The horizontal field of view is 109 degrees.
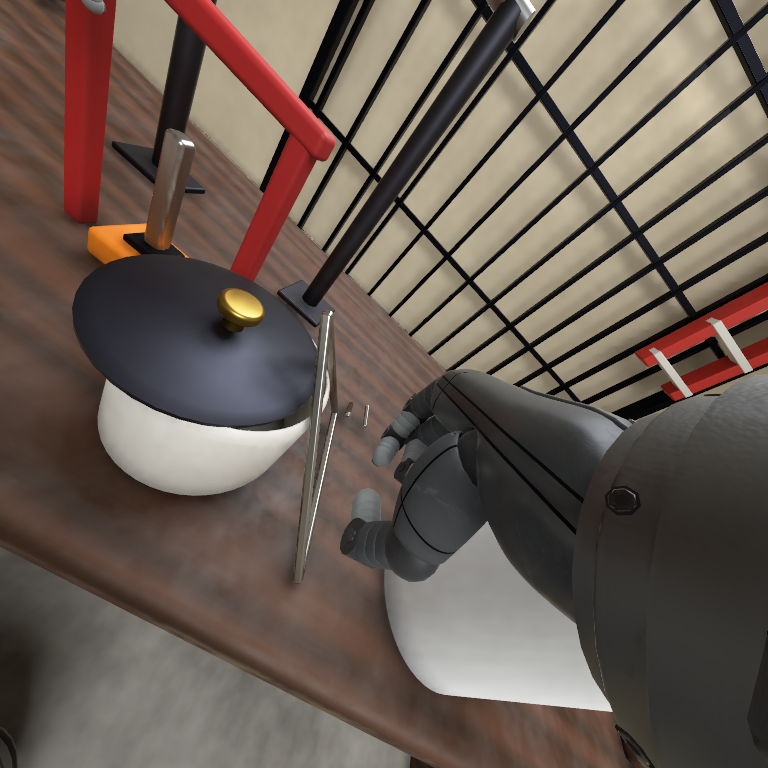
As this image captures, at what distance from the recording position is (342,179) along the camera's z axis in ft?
5.25

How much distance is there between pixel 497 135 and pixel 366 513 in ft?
6.14

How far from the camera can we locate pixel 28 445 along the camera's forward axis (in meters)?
0.22

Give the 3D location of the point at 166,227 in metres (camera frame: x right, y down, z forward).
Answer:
(-0.266, -0.192, 0.332)

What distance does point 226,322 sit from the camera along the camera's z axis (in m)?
0.23

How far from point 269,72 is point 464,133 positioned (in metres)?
1.60

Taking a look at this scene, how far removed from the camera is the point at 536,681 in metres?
0.23

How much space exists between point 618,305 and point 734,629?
2.14 metres

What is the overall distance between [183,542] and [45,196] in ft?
1.53

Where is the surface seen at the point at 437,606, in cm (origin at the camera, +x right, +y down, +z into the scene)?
(5.7, 23.8, 29.0)

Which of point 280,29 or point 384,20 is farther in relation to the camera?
point 280,29

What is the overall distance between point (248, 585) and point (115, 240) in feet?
1.39

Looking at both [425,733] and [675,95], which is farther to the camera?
[675,95]

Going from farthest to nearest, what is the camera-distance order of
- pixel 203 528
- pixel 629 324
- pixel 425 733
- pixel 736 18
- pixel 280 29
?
1. pixel 629 324
2. pixel 280 29
3. pixel 736 18
4. pixel 425 733
5. pixel 203 528

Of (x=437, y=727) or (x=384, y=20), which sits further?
(x=384, y=20)

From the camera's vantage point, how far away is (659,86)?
115.2 cm

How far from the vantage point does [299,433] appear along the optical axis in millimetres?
254

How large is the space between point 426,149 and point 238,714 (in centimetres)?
134.4

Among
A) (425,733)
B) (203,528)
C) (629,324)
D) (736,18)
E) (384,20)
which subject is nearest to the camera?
(203,528)

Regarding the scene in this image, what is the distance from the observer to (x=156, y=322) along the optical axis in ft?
0.67

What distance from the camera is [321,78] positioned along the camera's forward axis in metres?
1.32

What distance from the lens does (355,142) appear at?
1494mm

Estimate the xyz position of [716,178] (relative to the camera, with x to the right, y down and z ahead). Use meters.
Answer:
(1.435, -0.887, 1.172)
